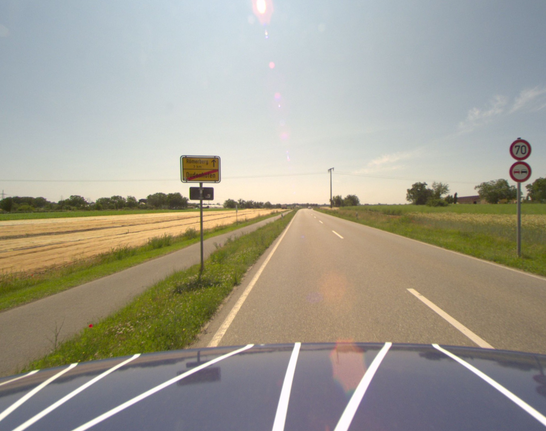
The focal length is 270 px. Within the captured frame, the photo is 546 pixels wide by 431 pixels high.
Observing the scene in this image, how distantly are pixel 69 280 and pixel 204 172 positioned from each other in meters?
5.44

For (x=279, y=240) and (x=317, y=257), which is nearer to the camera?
(x=317, y=257)

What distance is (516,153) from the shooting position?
6.62 metres

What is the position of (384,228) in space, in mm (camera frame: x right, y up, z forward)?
(7583, -891, 17354)

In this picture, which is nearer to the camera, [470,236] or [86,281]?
[86,281]

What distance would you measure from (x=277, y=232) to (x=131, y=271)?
27.1 ft

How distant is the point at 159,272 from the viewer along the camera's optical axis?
9.28 metres

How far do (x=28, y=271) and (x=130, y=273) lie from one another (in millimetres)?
5125

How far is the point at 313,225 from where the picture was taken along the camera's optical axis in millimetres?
22620

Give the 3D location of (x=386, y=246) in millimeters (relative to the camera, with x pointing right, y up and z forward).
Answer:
(4508, -1244, 10179)

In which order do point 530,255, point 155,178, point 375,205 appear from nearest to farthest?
point 155,178
point 530,255
point 375,205

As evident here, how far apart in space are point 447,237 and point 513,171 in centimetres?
438

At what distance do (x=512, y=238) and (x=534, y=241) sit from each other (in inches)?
36.7

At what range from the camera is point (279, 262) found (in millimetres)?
8157

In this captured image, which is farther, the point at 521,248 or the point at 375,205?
the point at 375,205

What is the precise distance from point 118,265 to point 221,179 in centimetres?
624

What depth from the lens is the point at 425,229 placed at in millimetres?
15393

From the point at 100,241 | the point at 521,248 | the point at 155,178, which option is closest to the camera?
the point at 155,178

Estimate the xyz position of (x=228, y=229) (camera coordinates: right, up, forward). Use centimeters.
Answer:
(-404, -128, 2581)

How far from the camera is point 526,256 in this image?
300 inches

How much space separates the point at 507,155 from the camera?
655 cm

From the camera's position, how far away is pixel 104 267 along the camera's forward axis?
33.7 ft

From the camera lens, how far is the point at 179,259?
11481mm
